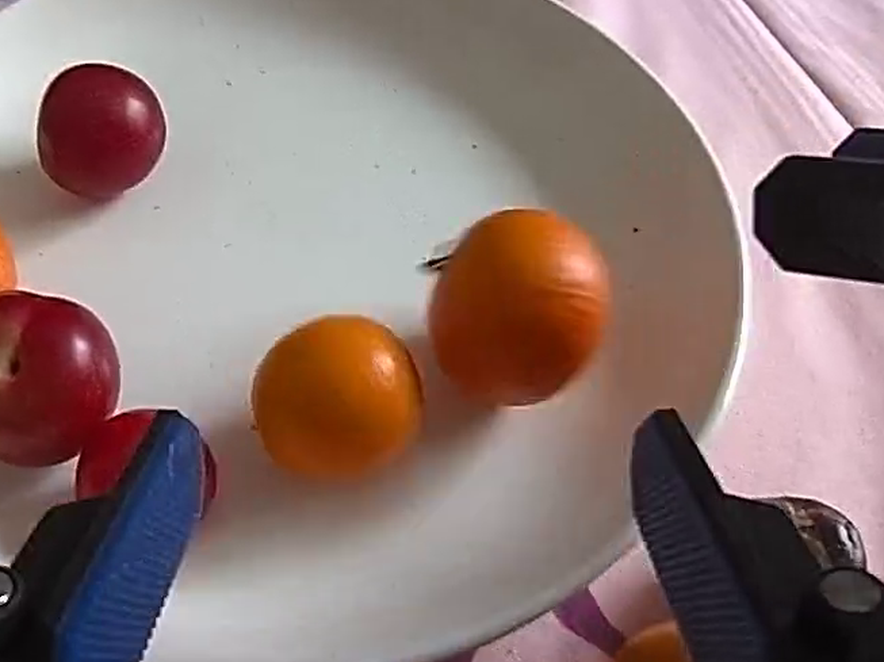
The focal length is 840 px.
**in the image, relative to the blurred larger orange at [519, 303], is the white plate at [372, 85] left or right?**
left

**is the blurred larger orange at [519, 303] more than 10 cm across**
no

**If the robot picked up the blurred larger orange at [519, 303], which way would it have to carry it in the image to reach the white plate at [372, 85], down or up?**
up

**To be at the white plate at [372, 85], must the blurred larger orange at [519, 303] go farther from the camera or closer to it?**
farther

